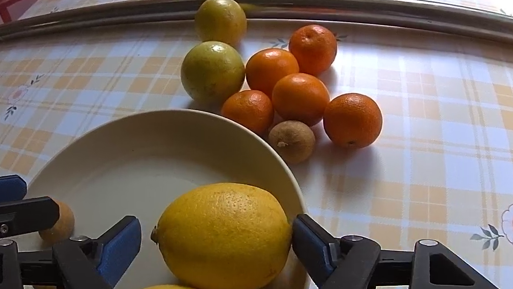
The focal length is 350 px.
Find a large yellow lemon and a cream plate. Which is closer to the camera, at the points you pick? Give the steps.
Large yellow lemon: pixel (224, 238), depth ≈ 12.4 cm
Cream plate: pixel (158, 159), depth ≈ 23.9 cm
Comparison: 12.4 < 23.9
Closer: large yellow lemon
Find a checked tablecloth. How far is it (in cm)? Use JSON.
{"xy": [462, 141], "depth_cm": 19.6}
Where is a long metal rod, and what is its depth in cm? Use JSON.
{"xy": [370, 9], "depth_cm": 27.5}
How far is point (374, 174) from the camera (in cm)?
20.2
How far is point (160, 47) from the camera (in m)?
0.34
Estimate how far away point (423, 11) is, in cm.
25.4
